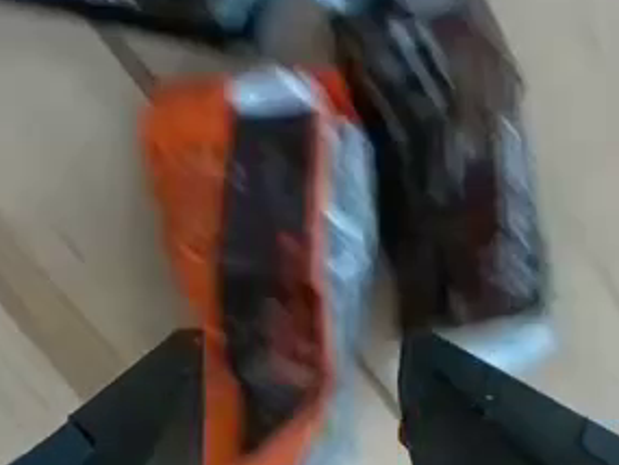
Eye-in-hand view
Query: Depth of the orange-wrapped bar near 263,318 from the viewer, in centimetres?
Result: ~10.6 cm.
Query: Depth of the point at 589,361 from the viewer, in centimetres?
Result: ~13.2 cm.
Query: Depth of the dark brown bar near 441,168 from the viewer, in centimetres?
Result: ~11.4 cm.
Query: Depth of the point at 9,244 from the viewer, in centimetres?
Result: ~12.1 cm.
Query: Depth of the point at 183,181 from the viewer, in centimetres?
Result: ~11.0 cm.
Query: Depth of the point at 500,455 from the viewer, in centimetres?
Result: ~7.5 cm.
